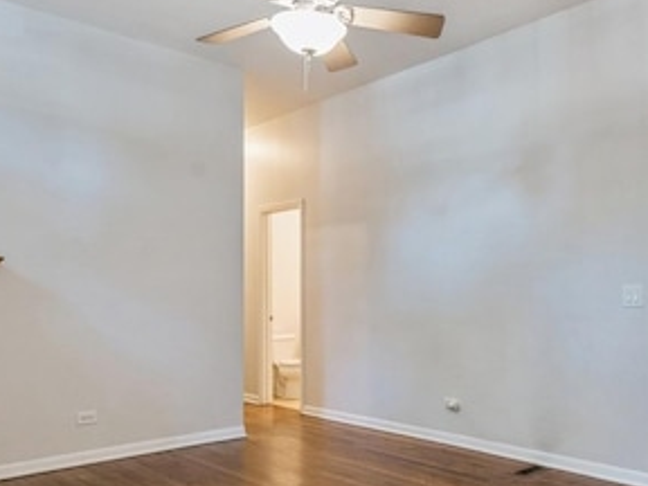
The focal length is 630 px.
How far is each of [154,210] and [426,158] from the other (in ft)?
7.18

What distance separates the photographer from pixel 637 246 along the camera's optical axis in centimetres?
369

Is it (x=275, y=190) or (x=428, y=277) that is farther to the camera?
(x=275, y=190)

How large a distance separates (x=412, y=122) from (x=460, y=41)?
0.81 meters

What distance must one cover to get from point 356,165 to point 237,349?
198 centimetres

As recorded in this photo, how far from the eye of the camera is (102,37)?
4958 mm

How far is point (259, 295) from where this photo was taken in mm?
7079

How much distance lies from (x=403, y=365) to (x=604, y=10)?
3.06 meters

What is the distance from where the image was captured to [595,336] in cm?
388

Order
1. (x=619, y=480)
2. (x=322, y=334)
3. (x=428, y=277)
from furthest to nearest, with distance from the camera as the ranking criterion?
(x=322, y=334)
(x=428, y=277)
(x=619, y=480)

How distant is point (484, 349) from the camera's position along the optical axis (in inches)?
182

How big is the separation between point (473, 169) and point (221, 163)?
2.09 metres

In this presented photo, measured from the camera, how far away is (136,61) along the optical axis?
5104 mm

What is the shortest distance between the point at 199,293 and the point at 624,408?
3324 mm

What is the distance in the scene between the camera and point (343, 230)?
19.8 ft

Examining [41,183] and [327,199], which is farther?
[327,199]

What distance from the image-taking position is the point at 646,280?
3.62 m

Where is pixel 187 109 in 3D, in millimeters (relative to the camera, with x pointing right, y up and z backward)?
(-1039, 1035, -5344)

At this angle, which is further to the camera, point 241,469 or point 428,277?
point 428,277

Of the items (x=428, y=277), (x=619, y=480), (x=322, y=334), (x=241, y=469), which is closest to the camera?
(x=619, y=480)

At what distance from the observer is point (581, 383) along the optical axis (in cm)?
394

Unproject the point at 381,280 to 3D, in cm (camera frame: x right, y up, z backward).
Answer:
(53, -35, -559)

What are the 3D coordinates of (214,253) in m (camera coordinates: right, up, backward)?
(-0.86, -0.11, -5.39)
